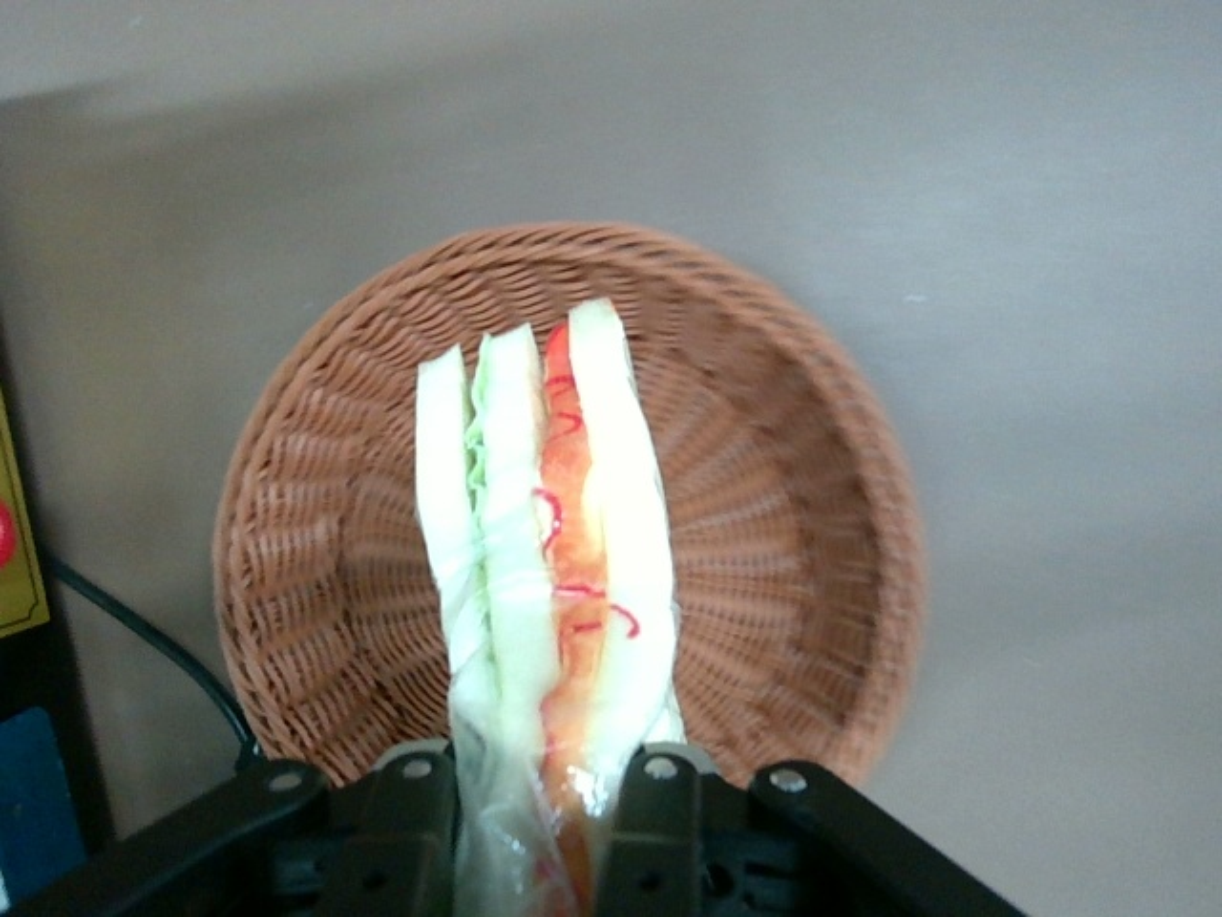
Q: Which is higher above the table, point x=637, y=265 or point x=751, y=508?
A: Point x=637, y=265
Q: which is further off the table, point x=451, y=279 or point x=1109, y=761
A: Point x=451, y=279
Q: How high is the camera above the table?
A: Approximately 0.35 m
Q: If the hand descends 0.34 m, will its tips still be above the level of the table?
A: Nope
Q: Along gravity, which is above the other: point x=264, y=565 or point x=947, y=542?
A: Point x=264, y=565
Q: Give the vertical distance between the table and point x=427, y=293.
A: Approximately 0.05 m
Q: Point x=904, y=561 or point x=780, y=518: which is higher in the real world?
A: Point x=904, y=561
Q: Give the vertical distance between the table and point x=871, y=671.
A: Approximately 0.05 m
